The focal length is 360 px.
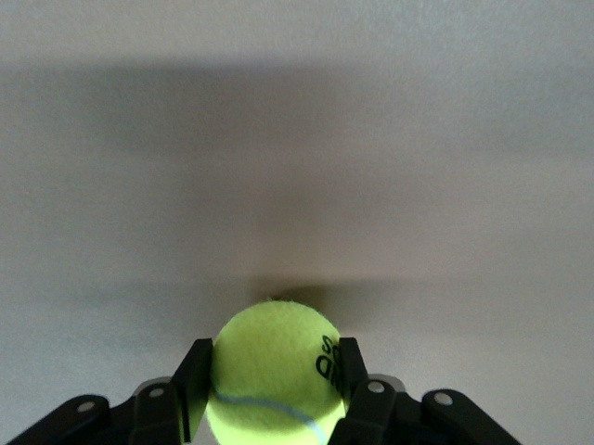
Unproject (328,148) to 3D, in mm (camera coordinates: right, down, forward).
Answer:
(12, -30, 144)

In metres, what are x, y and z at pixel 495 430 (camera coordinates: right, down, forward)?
(0.051, 0.054, 0.093)

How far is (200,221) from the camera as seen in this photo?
0.159 metres

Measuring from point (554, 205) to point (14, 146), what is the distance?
228 millimetres

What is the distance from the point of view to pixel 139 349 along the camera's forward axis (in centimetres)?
19.5

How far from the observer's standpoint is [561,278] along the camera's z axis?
0.555 feet

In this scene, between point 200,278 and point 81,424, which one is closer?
point 81,424

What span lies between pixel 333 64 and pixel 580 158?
4.19 inches

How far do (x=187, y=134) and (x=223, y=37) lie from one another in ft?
0.127

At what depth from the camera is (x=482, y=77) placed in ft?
0.428

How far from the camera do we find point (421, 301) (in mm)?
177

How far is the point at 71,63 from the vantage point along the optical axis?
0.431ft

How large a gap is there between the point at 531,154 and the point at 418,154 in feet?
0.149

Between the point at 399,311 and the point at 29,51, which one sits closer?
the point at 29,51

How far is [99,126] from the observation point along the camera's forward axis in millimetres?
141

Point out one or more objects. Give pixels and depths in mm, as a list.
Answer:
- ball [276, 369]: 128 mm

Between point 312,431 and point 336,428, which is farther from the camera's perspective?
point 312,431

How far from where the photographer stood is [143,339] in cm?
19.2
